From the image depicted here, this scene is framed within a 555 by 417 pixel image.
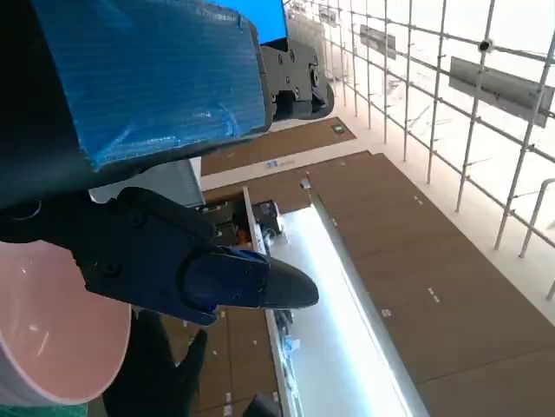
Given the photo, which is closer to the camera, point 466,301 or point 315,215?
point 466,301

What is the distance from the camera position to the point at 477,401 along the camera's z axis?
1614mm

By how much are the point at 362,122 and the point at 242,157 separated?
164.8 cm

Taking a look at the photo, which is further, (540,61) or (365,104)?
(365,104)

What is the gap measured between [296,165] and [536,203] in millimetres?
2201

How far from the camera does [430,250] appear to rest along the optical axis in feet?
7.983

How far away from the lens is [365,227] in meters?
2.755

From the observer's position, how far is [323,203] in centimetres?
311.6

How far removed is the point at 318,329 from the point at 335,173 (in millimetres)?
1730

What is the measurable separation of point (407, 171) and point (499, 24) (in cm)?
141.1

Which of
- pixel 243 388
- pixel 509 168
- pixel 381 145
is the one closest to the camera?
pixel 243 388

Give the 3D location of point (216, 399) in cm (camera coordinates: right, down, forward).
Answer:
(-33.1, 103.6, 185.9)

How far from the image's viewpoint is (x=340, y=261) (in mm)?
2573

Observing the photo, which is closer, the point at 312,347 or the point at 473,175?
the point at 312,347

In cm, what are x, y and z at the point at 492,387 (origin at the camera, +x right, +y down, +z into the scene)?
(106.2, 86.7, 165.0)

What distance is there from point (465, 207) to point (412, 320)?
4.481 feet

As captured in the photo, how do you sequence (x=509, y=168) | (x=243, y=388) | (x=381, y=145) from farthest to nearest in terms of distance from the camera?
1. (x=381, y=145)
2. (x=509, y=168)
3. (x=243, y=388)

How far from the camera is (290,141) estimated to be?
14.255 feet

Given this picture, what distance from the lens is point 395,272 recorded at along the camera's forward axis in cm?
233.5

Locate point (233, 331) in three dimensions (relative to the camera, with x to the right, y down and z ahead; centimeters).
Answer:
(-27.6, 77.8, 219.0)

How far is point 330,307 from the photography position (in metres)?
2.396

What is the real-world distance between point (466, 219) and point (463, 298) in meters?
0.942

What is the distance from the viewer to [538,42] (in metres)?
2.103
